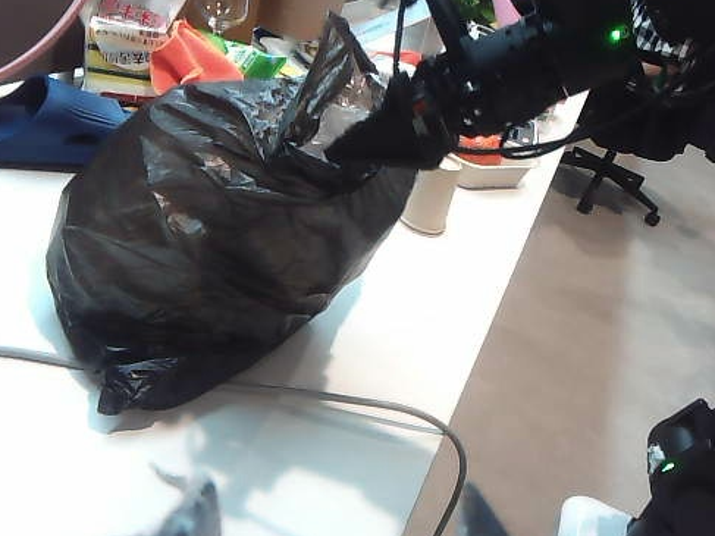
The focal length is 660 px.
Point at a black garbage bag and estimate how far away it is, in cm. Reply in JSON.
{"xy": [207, 232], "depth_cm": 49.0}
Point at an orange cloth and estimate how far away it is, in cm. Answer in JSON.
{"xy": [188, 59], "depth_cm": 88.7}
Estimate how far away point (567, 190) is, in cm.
325.6
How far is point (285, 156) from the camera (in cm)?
48.6
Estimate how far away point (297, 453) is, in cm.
54.7
